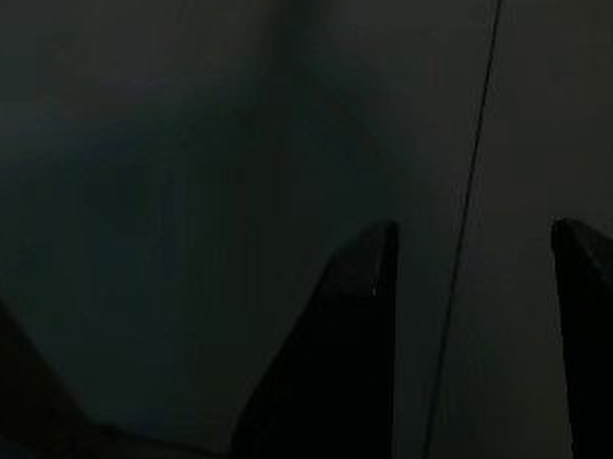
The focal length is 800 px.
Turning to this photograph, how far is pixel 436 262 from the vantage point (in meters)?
0.74

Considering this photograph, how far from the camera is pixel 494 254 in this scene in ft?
2.40

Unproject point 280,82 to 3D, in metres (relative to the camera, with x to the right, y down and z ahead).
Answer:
(-0.025, -0.149, 0.814)

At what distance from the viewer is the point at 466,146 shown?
0.77m

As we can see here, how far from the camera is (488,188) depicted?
75.1cm

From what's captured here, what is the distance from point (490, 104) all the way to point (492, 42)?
2.66 inches

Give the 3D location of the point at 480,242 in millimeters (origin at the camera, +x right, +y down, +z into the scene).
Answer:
(163, 13, 739)

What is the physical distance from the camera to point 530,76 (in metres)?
0.77

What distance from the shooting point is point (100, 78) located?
848 mm

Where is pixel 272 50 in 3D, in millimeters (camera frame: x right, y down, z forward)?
(-34, -183, 823)

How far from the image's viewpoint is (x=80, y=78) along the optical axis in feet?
2.80

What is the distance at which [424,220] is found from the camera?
755 mm

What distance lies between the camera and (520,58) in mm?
776
